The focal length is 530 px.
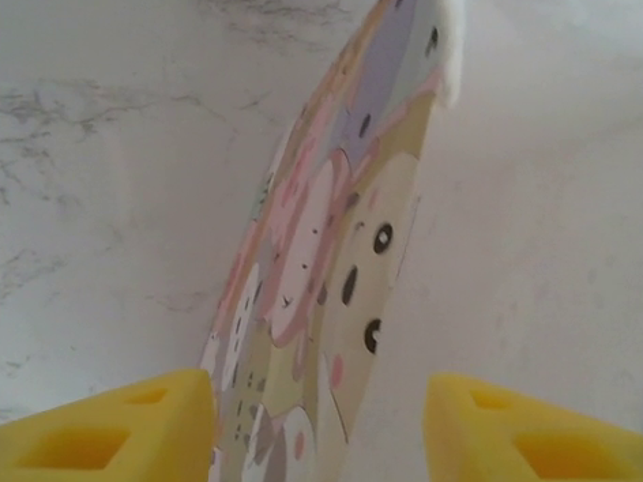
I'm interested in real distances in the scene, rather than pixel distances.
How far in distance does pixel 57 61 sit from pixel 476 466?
0.341 meters

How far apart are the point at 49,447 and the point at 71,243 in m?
0.276

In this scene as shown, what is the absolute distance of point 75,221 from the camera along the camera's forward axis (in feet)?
1.048

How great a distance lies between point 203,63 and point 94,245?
13.7cm

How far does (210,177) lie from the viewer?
345 millimetres

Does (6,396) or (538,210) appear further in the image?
(538,210)

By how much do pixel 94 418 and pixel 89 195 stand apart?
0.913 feet

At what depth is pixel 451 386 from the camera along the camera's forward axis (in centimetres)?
8.5

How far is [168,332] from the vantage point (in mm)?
331

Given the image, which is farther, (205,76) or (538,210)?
(538,210)

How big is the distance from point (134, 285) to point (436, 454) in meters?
0.274

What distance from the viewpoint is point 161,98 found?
0.338m

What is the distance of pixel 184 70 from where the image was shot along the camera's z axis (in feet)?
1.128

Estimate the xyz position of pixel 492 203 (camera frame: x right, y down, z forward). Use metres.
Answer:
(0.130, -0.029, 0.406)

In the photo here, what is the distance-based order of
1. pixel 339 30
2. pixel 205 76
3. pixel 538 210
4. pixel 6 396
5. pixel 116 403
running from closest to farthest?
pixel 116 403 < pixel 6 396 < pixel 205 76 < pixel 339 30 < pixel 538 210

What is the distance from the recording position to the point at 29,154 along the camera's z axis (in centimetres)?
31.4

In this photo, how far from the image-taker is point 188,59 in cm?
34.5

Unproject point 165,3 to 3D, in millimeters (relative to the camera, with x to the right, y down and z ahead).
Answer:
(-102, -156, 343)

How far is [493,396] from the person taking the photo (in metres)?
0.082

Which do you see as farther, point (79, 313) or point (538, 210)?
point (538, 210)

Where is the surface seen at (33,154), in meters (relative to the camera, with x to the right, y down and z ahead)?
(-0.173, -0.052, 0.314)

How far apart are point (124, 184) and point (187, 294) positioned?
79 millimetres

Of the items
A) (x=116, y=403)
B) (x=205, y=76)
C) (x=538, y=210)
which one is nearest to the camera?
(x=116, y=403)
